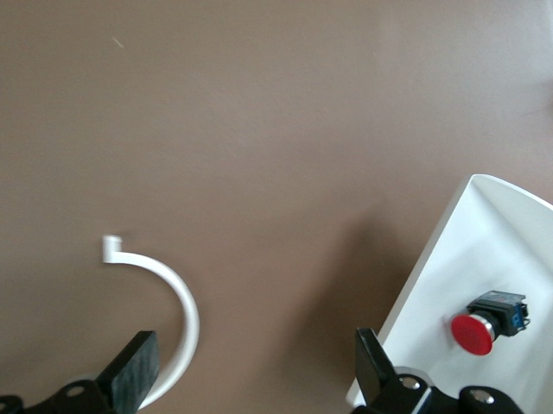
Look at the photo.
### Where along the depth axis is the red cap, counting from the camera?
It's roughly 312mm from the lens.

